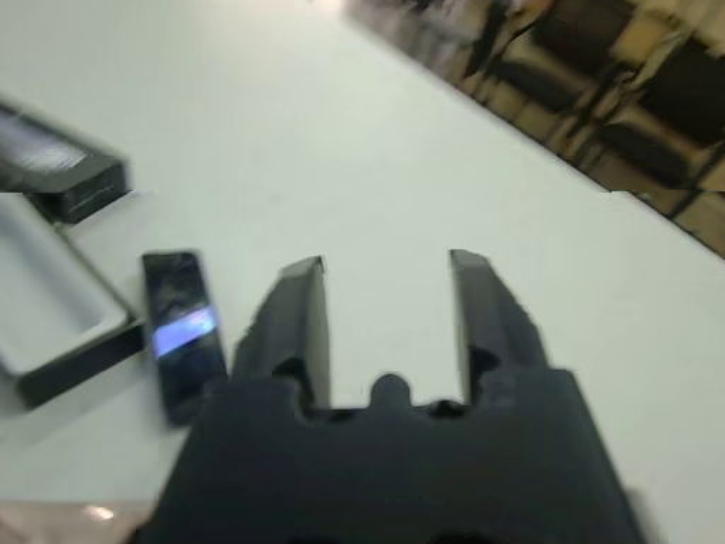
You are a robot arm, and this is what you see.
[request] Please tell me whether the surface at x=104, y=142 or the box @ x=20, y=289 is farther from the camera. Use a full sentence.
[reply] Given the surface at x=104, y=142 and the box @ x=20, y=289, the farther one from the lens is the surface at x=104, y=142.
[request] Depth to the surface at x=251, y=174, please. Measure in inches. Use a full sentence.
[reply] Measured from the camera, the surface at x=251, y=174 is 12.4 inches away.
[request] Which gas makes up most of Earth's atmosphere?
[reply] Nitrogen
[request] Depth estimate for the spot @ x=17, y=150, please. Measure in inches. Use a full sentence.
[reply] The spot @ x=17, y=150 has a depth from the camera of 9.0 inches.
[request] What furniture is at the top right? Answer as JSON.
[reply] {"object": "chairs"}
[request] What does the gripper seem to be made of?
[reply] Dark plastic, by its look
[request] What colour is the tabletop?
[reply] White
